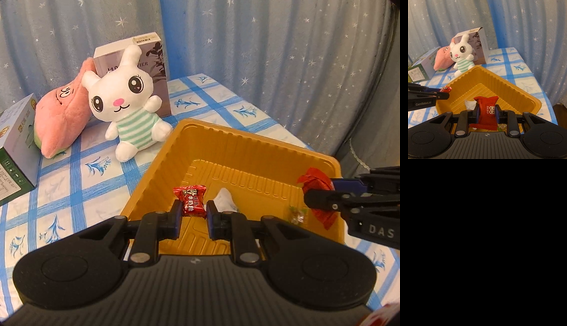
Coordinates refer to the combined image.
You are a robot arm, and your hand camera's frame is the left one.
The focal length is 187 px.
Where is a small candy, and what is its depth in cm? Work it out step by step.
Pixel: (190, 200)
Edges: (189, 216), (189, 185)
Span in pixels = 216 − 185 = 31 px
Real span ≈ 2.6 cm
Distance = focal length × real span ÷ span in pixels = 187 × 2.6 ÷ 31 = 15.7 cm
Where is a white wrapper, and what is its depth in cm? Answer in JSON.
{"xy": [225, 200], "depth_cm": 25.2}
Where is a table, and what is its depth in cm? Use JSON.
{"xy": [82, 191], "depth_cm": 29.3}
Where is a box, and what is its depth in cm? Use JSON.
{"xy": [148, 55], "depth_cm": 30.9}
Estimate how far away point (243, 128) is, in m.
0.39
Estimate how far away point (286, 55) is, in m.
0.57
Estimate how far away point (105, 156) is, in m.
0.35
